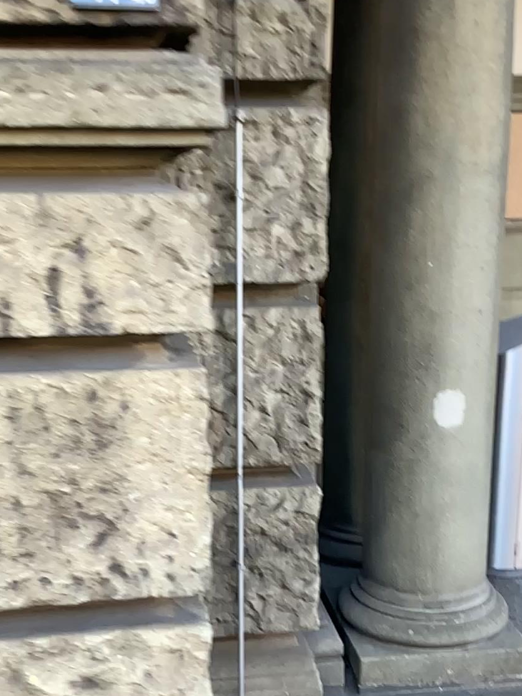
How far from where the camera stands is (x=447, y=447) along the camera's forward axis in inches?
121

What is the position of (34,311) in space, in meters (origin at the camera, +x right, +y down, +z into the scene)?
(-0.39, -0.06, 1.73)

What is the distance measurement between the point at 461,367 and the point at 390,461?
37 centimetres

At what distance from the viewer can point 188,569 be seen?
73.3 inches

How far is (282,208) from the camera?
2.64m

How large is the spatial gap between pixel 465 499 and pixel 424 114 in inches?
46.5

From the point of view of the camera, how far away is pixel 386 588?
10.7ft

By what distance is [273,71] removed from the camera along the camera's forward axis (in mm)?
2543

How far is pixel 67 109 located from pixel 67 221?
0.19m

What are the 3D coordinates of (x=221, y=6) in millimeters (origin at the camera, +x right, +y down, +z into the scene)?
(-68, -594, 1781)

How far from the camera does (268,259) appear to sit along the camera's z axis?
104 inches

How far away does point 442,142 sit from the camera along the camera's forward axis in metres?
2.93

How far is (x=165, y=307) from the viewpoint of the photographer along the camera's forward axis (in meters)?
1.77

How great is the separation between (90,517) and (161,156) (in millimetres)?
663

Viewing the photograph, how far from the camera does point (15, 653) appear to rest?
1843 millimetres

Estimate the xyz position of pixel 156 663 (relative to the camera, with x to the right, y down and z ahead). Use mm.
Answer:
(-202, 608, 1881)

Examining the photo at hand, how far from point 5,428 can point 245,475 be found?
1.07m
